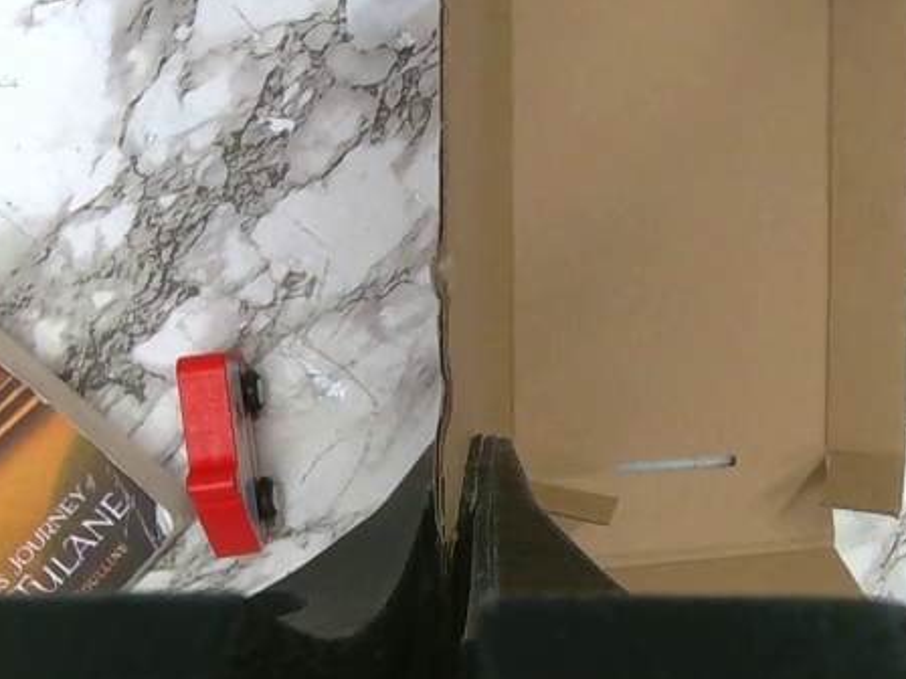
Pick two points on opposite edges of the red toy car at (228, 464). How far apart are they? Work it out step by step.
Physical size ≈ 6.9 cm
Endpoints: (217, 353), (237, 554)
Size in the image = √((237 − 217)² + (554 − 353)²) = 202 px
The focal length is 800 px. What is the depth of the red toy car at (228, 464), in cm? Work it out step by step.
Depth = focal length × physical size ÷ size in the image = 800 × 6.9 ÷ 202 = 27.3 cm
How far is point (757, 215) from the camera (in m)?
0.301
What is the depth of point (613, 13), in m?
0.283
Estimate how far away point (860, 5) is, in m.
0.294
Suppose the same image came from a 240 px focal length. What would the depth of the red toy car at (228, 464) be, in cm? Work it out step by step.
Depth = focal length × physical size ÷ size in the image = 240 × 6.9 ÷ 202 = 8.2 cm
